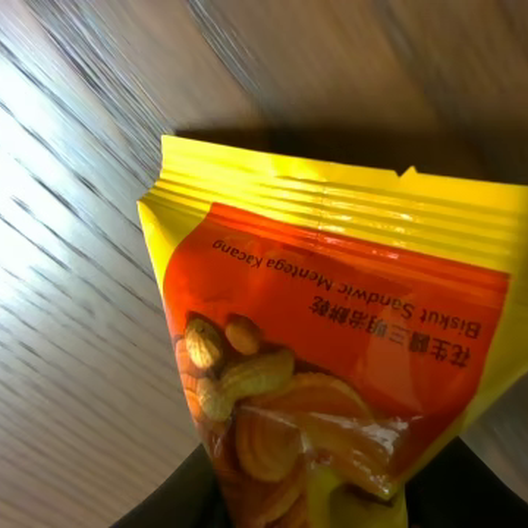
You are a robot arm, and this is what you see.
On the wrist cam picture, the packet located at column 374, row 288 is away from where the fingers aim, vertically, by 4.0 cm up.
